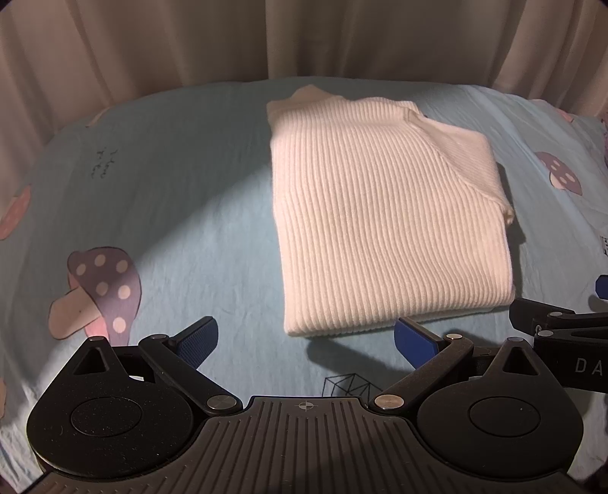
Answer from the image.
distance camera to pixel <275, 190> ... 207 millimetres
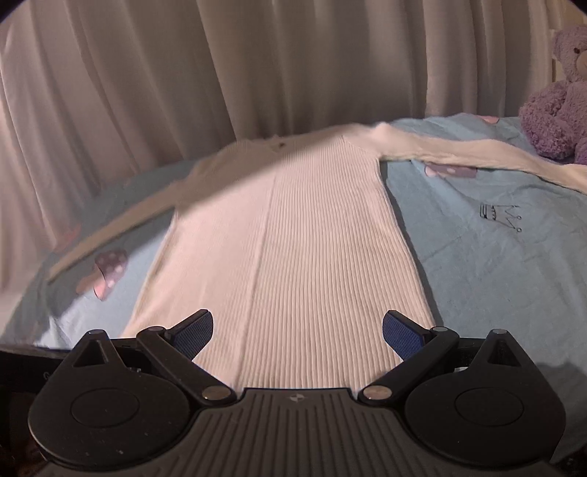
distance camera to pixel <499, 327> ... 187 millimetres
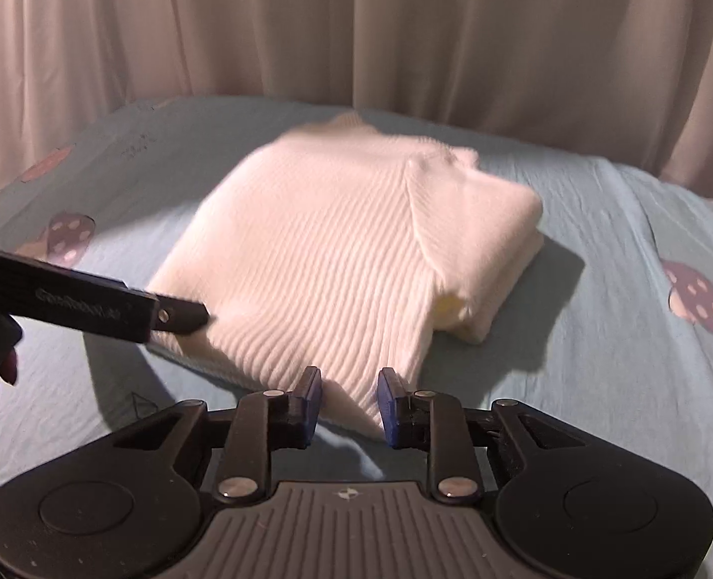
distance camera to pixel <561, 15> ... 343 millimetres
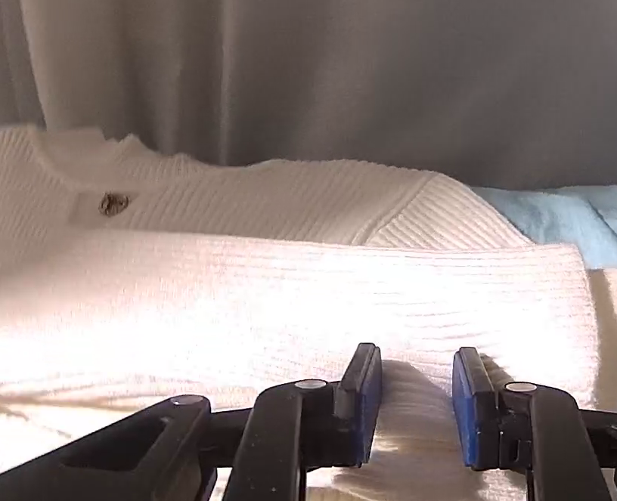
distance camera to pixel <396, 152> ... 377 millimetres
